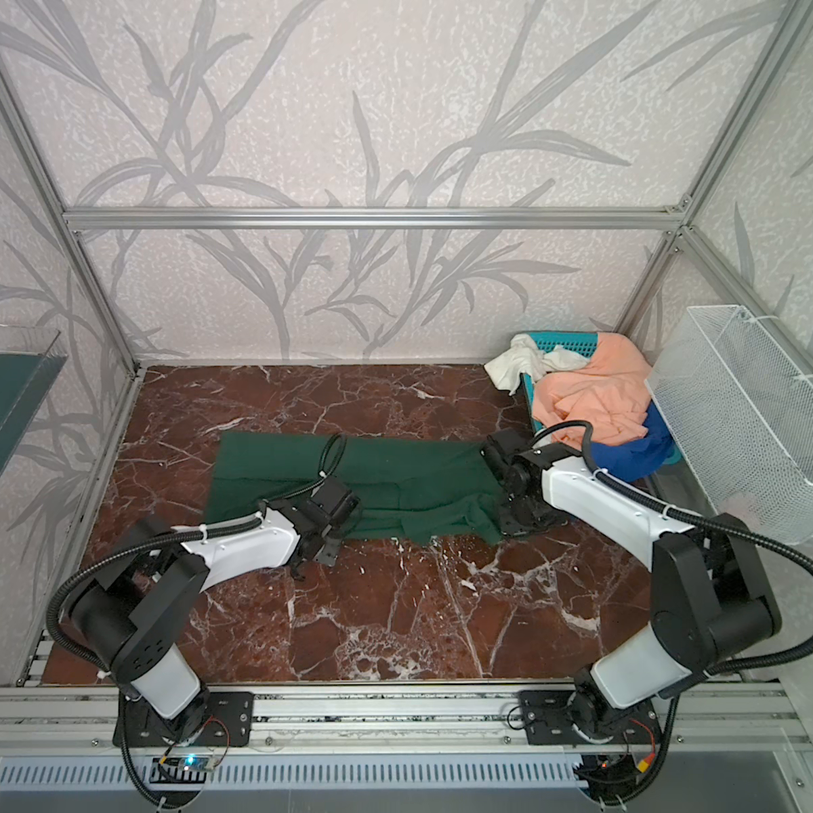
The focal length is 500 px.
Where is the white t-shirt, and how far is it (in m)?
(522, 362), 1.094 m
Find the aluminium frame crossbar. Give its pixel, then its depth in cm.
(632, 219), 97.1 cm
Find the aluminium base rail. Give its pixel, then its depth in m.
(324, 719), 0.762 m
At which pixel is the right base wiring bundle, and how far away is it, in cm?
(622, 778), 71.4 cm
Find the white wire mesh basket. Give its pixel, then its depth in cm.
(778, 452), 64.0 cm
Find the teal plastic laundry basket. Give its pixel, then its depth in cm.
(587, 342), 116.7 cm
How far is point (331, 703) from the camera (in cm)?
77.2
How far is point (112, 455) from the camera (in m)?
1.096
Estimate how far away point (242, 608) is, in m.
0.863
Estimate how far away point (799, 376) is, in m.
0.708
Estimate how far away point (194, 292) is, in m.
1.125
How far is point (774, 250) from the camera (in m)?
0.801
